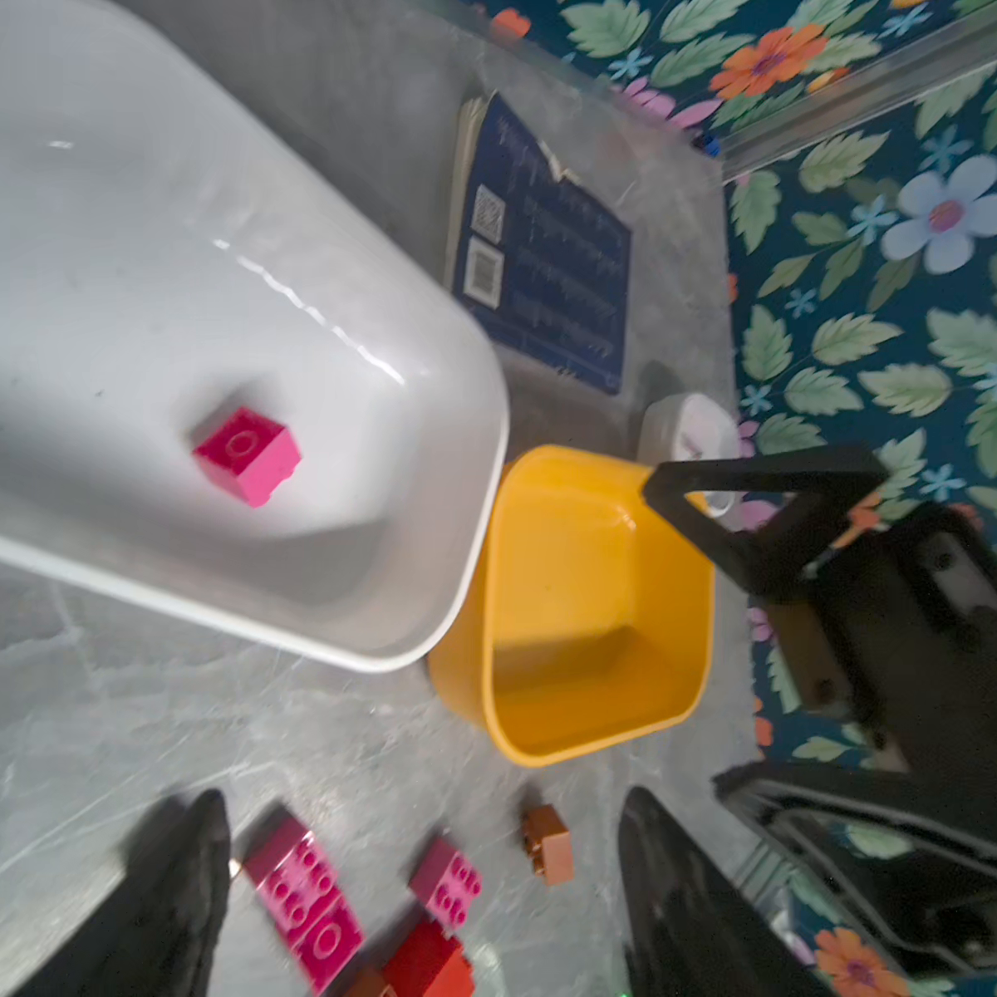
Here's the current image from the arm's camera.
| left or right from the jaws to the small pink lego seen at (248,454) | left |
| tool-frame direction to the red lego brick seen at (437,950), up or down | down |
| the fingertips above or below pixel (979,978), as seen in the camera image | above |
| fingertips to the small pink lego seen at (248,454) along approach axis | 15.6 cm |
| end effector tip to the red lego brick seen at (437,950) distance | 28.6 cm |
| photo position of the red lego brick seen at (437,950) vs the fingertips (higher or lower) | lower |
